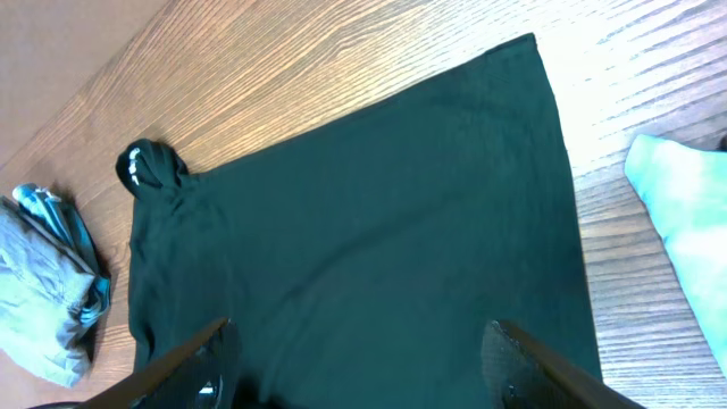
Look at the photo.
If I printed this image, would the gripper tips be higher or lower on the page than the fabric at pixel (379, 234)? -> Lower.
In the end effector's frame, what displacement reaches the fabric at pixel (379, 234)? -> 1.7 centimetres right, 9.7 centimetres down and 22.7 centimetres forward.
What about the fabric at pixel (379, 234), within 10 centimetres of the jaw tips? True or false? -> False.
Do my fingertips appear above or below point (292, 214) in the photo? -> Below.
